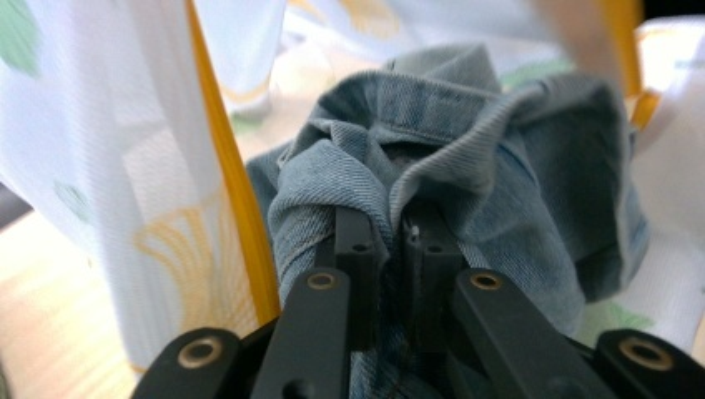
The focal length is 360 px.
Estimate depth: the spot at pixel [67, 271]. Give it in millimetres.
Somewhere near 296 millimetres.
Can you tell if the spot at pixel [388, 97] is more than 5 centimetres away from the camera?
yep
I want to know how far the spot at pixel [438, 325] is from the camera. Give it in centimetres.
Close to 8.1 centimetres.
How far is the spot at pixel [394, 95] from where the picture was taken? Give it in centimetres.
The spot at pixel [394, 95] sits about 11.2 centimetres away.
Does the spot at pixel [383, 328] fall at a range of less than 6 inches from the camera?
yep
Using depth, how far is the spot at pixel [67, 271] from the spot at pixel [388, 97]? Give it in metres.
The distance is about 0.321 metres.
